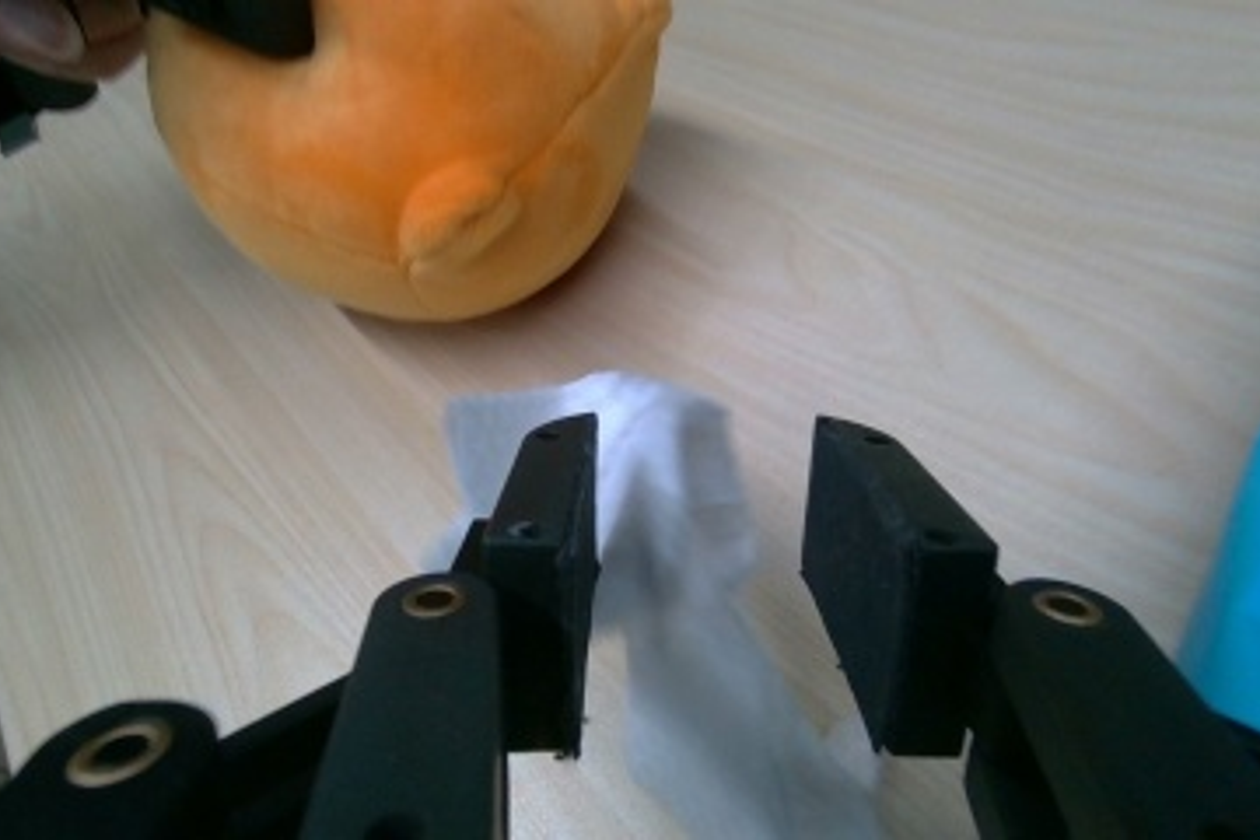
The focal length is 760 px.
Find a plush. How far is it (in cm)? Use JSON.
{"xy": [404, 162], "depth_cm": 18.4}
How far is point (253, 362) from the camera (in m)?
0.263
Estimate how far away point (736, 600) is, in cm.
16.5
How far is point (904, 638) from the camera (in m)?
0.073
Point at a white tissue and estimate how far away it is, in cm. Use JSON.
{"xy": [736, 764], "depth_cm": 13.2}
